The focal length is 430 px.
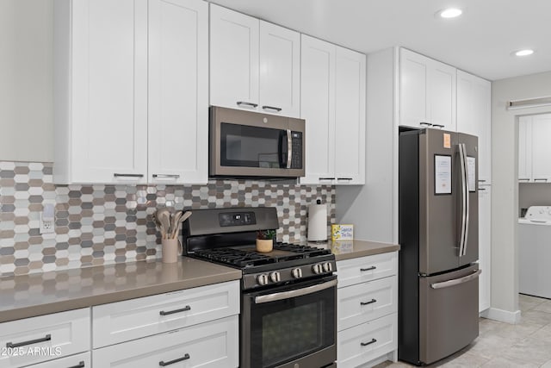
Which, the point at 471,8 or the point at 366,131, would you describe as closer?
the point at 471,8

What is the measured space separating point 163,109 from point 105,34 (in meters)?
0.45

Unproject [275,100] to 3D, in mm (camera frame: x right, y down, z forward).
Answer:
(3, -551, 2844)

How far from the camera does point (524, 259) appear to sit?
17.4 ft

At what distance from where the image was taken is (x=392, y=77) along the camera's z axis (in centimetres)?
332

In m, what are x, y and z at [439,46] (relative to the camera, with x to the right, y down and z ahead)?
(1.27, -1.06, 3.35)

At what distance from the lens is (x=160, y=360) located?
6.35ft

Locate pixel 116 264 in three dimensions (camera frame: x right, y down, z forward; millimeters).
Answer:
(-893, 450, 2424)

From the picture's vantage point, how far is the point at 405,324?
3.31m

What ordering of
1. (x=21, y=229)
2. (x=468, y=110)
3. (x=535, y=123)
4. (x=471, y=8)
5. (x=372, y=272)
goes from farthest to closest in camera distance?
(x=535, y=123)
(x=468, y=110)
(x=372, y=272)
(x=471, y=8)
(x=21, y=229)

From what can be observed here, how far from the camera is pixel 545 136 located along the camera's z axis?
551 cm

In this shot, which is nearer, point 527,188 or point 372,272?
point 372,272

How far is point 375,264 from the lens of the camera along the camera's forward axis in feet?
10.3

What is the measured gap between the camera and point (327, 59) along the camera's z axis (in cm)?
320

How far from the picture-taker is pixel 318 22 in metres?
2.85

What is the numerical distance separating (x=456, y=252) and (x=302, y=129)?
164 centimetres

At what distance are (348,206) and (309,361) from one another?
1.48 metres

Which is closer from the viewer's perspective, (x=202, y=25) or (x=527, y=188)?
(x=202, y=25)

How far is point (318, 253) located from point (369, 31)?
1582 millimetres

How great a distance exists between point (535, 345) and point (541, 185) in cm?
281

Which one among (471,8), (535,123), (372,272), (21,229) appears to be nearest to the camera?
(21,229)

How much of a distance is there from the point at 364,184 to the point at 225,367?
1901 mm

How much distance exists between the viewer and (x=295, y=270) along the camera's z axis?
244 cm
